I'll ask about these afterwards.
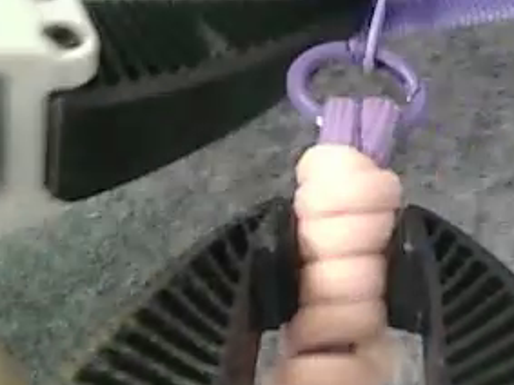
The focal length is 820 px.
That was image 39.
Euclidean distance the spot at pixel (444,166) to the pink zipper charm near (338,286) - 11.1 cm
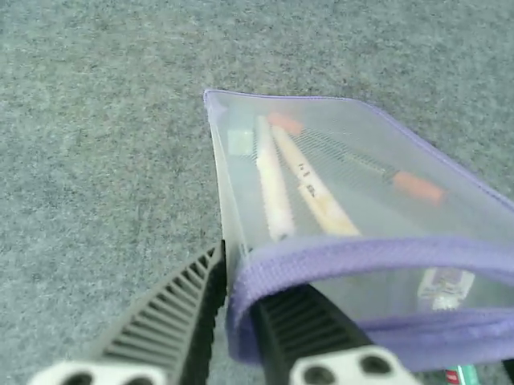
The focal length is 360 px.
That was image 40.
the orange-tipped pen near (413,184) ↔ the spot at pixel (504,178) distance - 10.3 cm
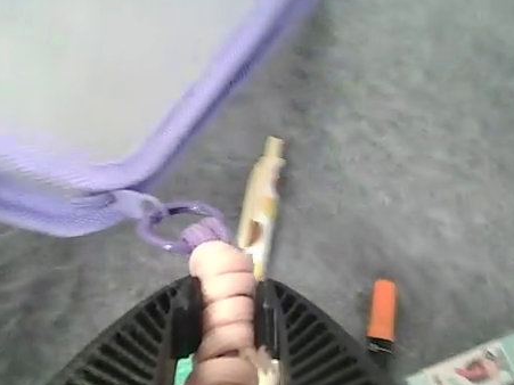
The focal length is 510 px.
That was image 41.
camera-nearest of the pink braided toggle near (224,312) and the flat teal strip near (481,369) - The pink braided toggle
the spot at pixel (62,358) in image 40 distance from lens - 24.0 cm
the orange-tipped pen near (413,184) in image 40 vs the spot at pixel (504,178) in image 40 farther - The spot at pixel (504,178) in image 40
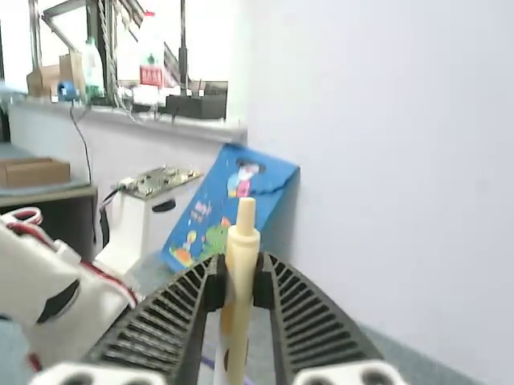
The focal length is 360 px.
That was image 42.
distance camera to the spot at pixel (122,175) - 123.9 cm
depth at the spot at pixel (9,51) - 277.6 cm
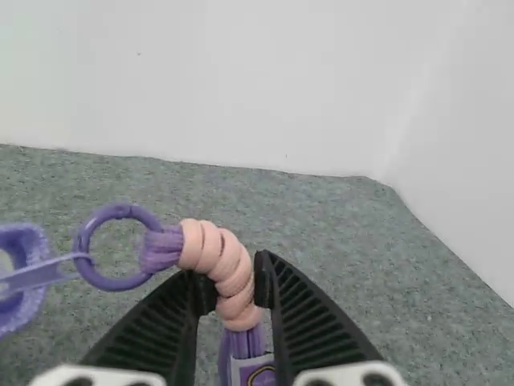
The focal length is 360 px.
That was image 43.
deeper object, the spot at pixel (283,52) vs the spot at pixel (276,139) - The spot at pixel (276,139)
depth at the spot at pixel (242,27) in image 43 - 44.8 cm
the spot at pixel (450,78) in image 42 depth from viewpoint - 47.4 cm
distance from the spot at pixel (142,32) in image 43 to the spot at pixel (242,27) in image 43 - 11.9 cm
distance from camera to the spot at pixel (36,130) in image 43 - 42.5 cm
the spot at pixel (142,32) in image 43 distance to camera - 41.1 cm
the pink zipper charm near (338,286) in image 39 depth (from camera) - 12.7 cm
